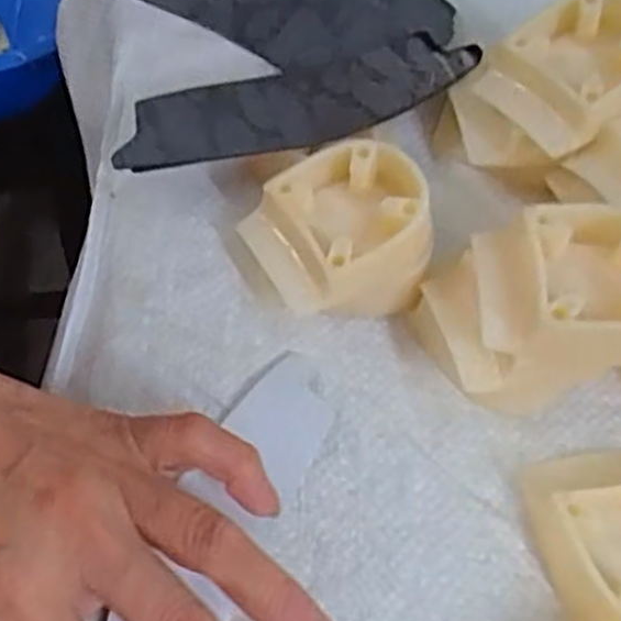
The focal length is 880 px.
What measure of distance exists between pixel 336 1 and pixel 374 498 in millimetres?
217

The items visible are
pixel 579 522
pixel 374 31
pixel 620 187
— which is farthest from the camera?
pixel 374 31

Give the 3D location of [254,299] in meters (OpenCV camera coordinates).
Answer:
(-0.021, -0.004, 0.320)

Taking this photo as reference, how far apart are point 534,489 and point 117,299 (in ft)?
0.506

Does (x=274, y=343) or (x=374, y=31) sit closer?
(x=274, y=343)

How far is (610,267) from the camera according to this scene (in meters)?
0.299

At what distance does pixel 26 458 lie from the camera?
23.8cm

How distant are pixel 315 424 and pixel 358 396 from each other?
2.0 cm

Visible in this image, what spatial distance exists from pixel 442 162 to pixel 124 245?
5.53 inches

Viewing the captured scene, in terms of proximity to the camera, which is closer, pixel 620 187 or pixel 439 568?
pixel 439 568

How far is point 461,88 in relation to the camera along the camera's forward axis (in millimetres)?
365

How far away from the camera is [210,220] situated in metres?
0.332

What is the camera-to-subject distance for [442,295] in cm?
31.5

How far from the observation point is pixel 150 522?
0.775 feet

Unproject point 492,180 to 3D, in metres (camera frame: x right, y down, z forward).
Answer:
(0.071, -0.052, 0.359)

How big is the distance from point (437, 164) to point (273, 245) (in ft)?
0.336

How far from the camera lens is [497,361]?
293 millimetres

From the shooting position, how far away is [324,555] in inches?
11.31

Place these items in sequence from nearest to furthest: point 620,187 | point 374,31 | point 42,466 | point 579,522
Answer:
point 42,466, point 579,522, point 620,187, point 374,31

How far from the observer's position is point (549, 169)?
34.2 centimetres

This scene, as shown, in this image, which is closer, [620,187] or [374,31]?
[620,187]

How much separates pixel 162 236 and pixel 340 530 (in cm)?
12.2

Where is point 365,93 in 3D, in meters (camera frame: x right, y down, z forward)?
(0.021, -0.086, 0.348)
